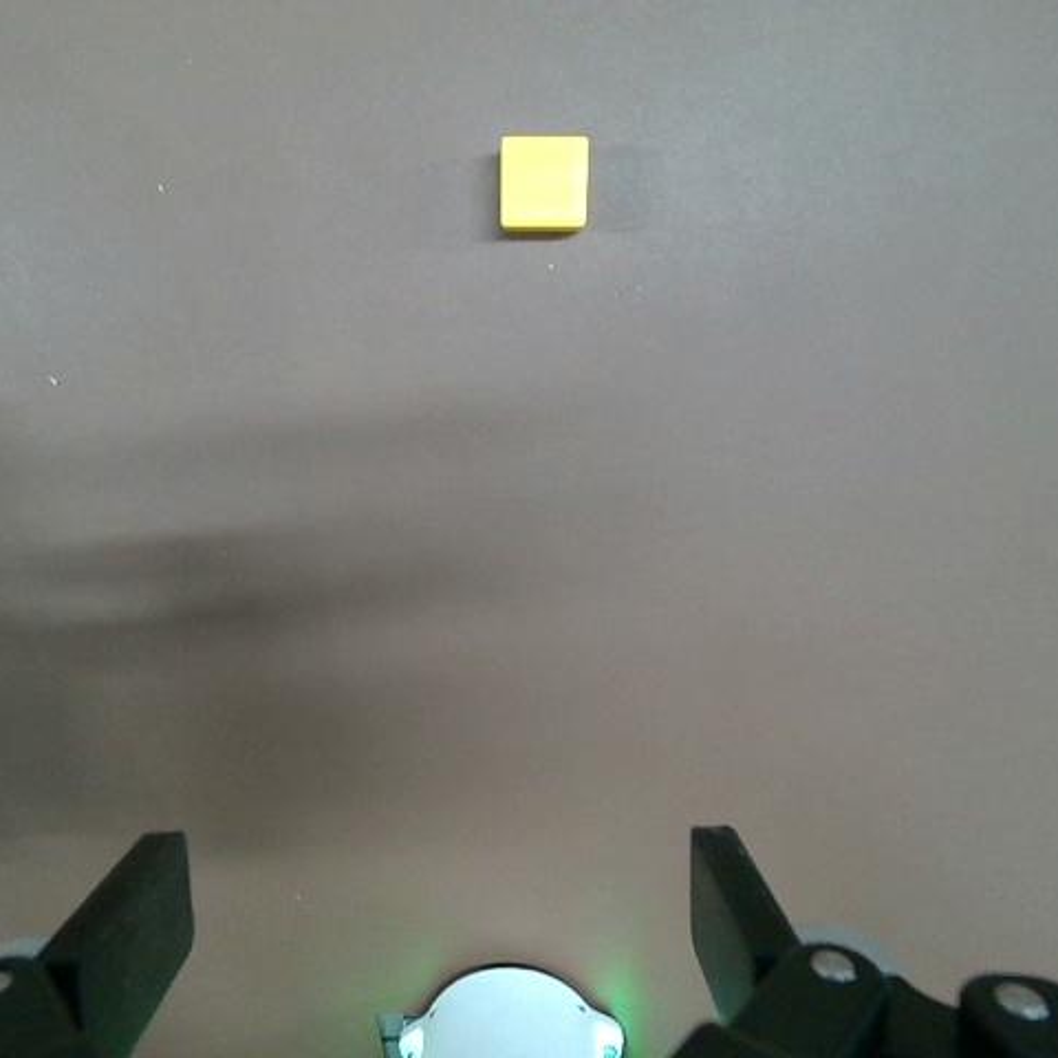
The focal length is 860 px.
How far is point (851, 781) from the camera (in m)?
0.643
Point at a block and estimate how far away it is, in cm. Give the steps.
Pixel: (545, 184)
Opposite edges: (544, 135), (544, 234)
Size in pixels = 234 - 135 = 99 px
Real size ≈ 5.5 cm
Distance from the camera = focal length × real size / size in pixels = 860 × 5.5 / 99 = 47.8 cm
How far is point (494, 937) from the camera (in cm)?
69.8
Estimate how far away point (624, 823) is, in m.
0.662
